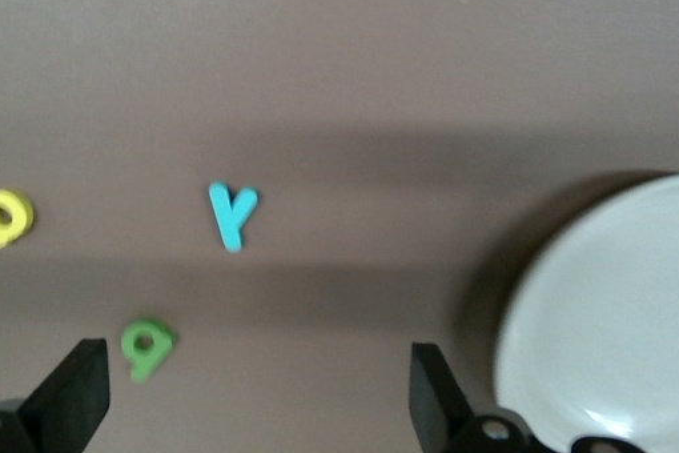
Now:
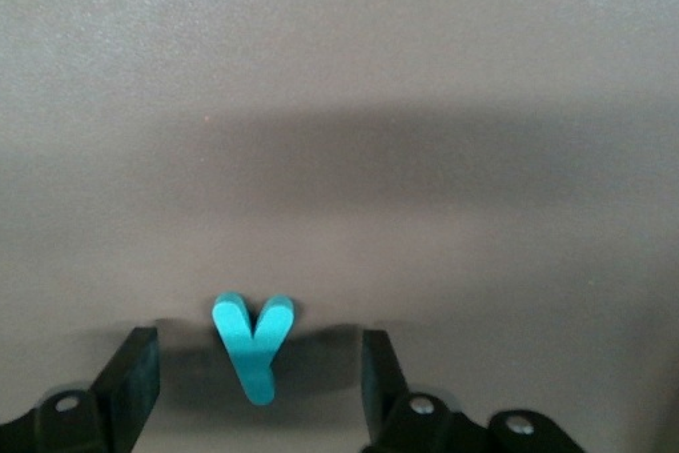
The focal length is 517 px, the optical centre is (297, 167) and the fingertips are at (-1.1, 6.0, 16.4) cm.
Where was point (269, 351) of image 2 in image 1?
[241, 218]
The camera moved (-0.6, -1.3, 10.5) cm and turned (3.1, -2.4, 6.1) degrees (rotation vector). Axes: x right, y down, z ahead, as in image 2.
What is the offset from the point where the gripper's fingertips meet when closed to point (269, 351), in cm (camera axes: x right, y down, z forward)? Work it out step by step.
Same point in image 1: (241, 218)
Lens distortion: small
With the camera's turn undone = (241, 218) rotated by (-3.1, 2.4, -6.1) degrees = (270, 251)
Parallax in y = 251 - 351 = -100 px
Pixels from centre = 251 - 167 = 84 px
Depth = (focal length * move down - pixels from centre * move ahead) / parallax = (517 * (-1.3) - 84 * 10.5) / (-100) = (-672.1 - 882) / (-100) = -1554.1 / (-100) = 15.5 cm
Right of the camera = (x - centre x) * depth / focal length = (269 - 297) * 15.5 / 517 = -0.8 cm
Down from the camera = (y - centre y) * depth / focal length = (351 - 167) * 15.5 / 517 = 5.5 cm
Offset = (right, down, depth) - fingertips = (-0.8, 5.5, 15.5) - (-1.1, 6.0, 16.4) = (0.3, -0.5, -0.9) cm
Between the fingers? yes
